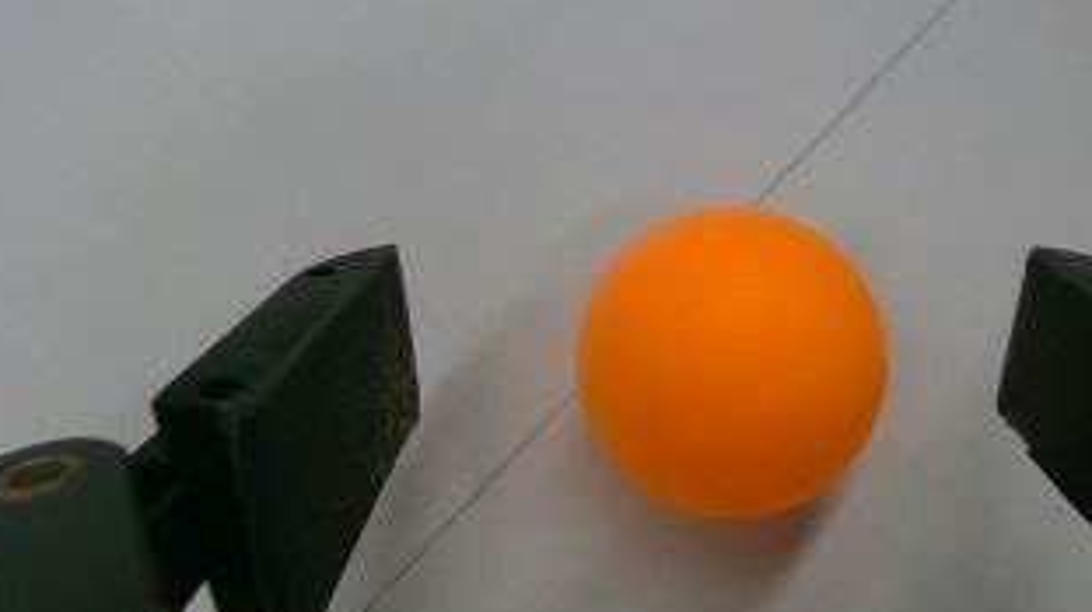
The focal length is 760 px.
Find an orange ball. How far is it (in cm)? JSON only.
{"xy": [729, 361], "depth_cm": 8.4}
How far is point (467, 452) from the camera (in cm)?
11.2
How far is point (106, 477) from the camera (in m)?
0.06
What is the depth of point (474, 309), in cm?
12.0
